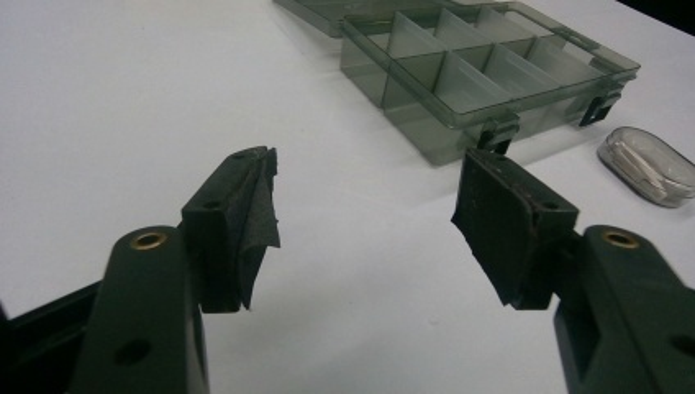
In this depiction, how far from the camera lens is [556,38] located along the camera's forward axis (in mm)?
298

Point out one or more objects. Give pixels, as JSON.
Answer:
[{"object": "box", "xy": [482, 69]}]

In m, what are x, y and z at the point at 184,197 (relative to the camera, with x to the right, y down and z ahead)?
(-0.084, 0.000, 0.182)

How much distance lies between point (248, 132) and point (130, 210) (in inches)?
3.23

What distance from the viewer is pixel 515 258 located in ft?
0.271

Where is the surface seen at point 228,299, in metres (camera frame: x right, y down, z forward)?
(-0.027, 0.023, 0.081)

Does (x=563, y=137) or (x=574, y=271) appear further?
(x=563, y=137)

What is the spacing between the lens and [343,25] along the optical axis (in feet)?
0.841

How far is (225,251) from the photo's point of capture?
77 millimetres

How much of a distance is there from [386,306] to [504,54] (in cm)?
20.9

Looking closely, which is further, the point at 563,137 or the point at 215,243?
the point at 563,137

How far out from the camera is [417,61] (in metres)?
0.237

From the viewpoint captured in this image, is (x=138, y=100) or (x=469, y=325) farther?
(x=138, y=100)

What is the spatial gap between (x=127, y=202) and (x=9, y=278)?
0.052 meters

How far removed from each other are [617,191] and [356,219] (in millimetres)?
184

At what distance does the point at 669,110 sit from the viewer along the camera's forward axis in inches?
12.74

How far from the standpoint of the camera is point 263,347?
141mm

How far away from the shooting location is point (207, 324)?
0.143 metres
